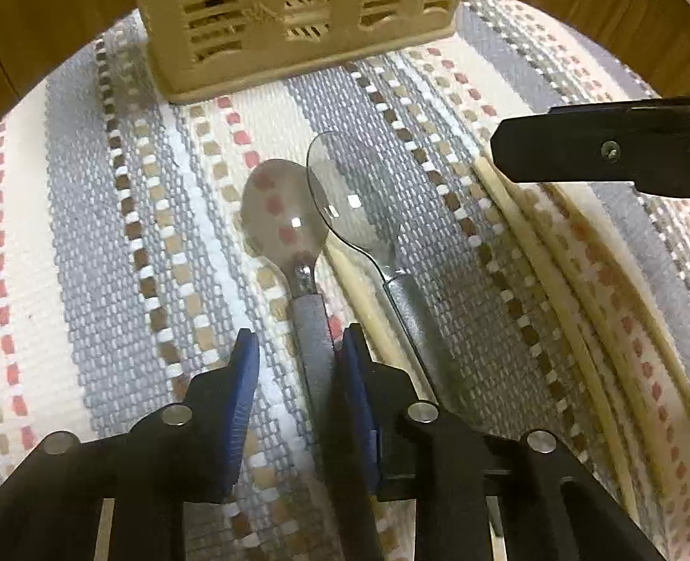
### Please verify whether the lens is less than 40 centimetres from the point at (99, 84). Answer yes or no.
Yes.

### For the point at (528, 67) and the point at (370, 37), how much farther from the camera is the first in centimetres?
2.8 centimetres.

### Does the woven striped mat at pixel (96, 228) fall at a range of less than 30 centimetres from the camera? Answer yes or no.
Yes.

